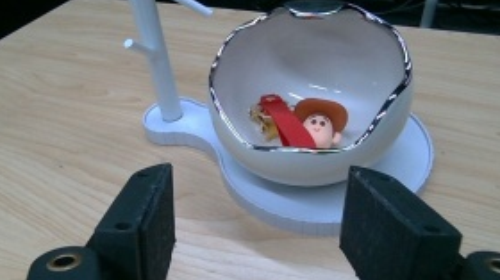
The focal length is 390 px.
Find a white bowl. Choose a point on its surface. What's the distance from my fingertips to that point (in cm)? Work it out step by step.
Where the fingertips would meet: pixel (258, 204), depth ~ 11.2 cm
White bowl: pixel (318, 50), depth ~ 31.0 cm
Ahead = object depth - fingertip depth = 31.0 - 11.2 = 19.8 cm
Right of the fingertips ~ 6.4 cm
Down from the fingertips ~ -11.1 cm
Straight-line distance = sqrt(ahead**2 + right**2 + down**2) = sqrt(19.8**2 + 6.4**2 + (-11.1)**2) = 23.6 cm
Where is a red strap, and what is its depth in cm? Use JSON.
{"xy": [295, 136], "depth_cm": 25.3}
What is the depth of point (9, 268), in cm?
28.9
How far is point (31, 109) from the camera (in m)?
0.45
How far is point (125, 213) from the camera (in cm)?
7.9
